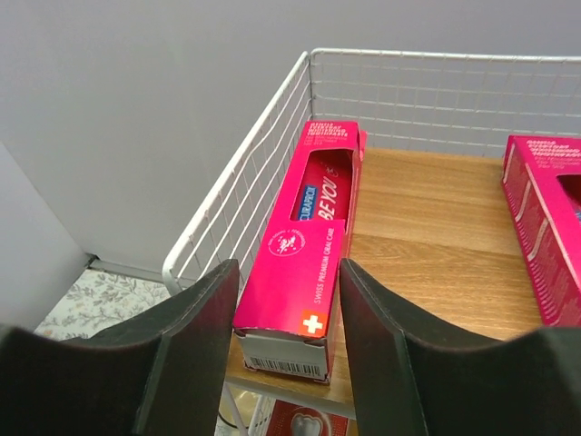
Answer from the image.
- Say the depth of point (204,162). Roughly is fine.
- 0.52m
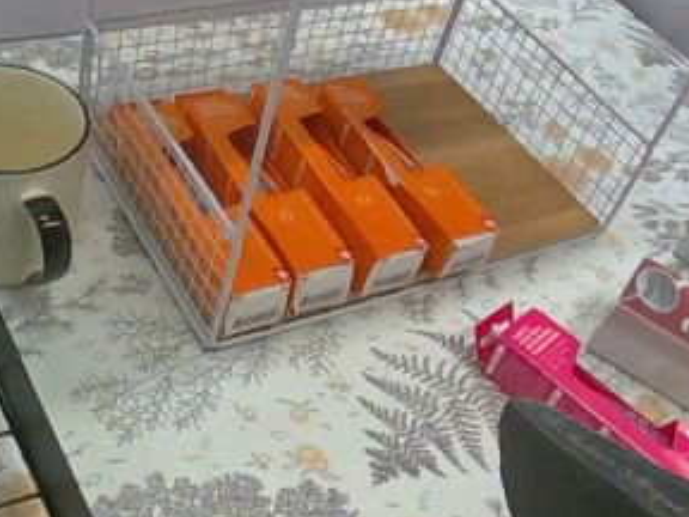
- Say the depth of point (678,5). Roughly is fine.
- 0.94m
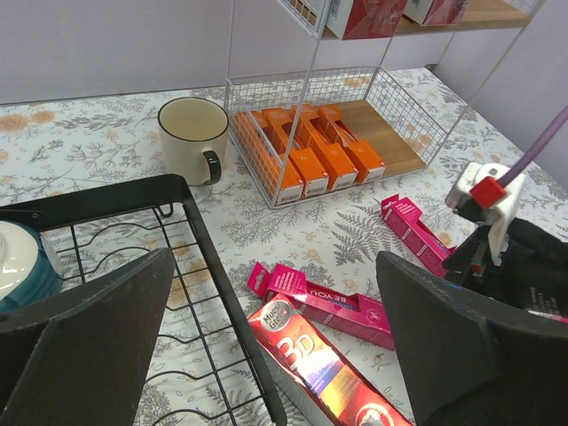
- Say the depth of point (445,114). Roughly is fine.
- 0.73m
